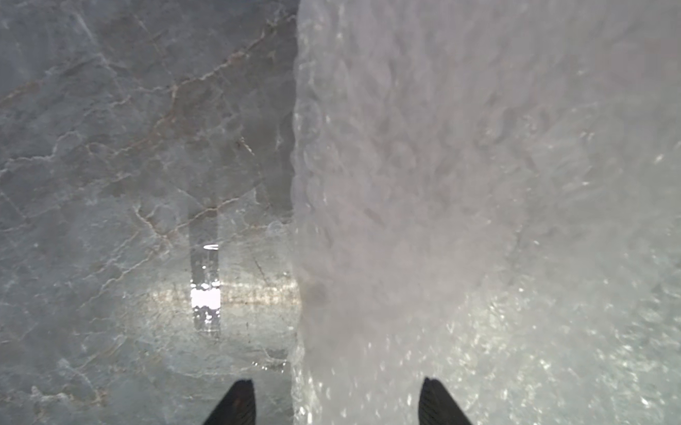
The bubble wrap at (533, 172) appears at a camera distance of 121 millimeters.
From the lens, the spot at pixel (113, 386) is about 166 millimeters away.
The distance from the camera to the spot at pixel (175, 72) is 122 millimeters.
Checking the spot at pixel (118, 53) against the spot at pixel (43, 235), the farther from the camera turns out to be the spot at pixel (43, 235).
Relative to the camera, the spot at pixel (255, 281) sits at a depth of 145 millimeters.
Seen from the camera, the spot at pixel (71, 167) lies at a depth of 135 millimeters.
